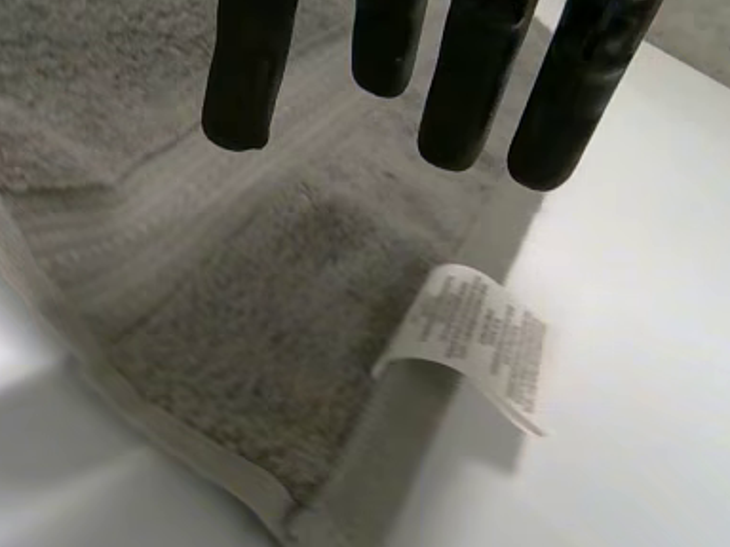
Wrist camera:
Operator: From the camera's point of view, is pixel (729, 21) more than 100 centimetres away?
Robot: No.
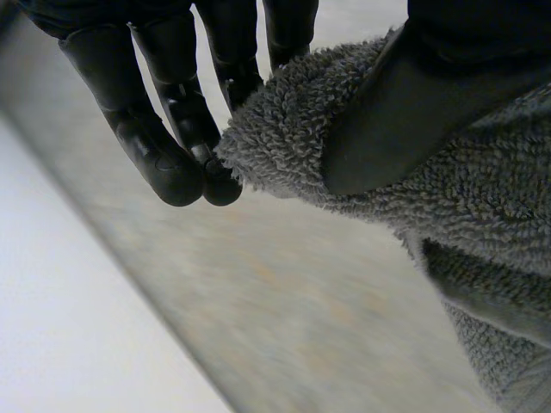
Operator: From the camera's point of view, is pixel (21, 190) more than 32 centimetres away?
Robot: Yes.
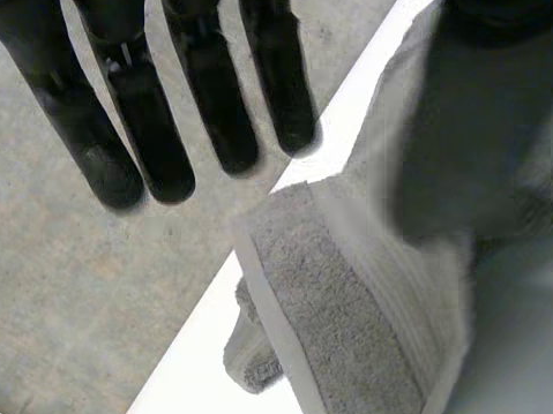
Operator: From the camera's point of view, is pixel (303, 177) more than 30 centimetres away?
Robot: Yes.
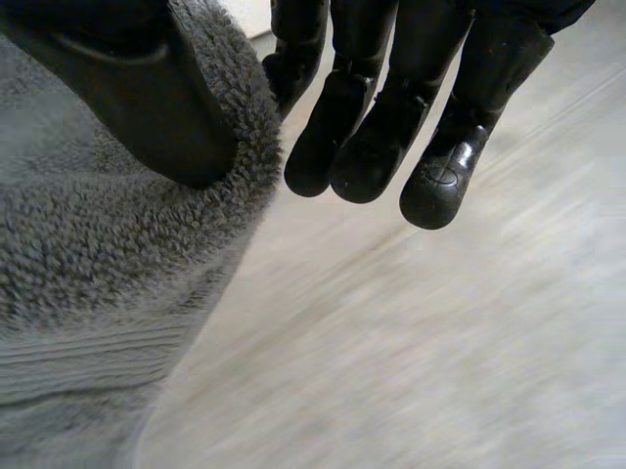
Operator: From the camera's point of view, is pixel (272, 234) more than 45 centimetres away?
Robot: Yes.
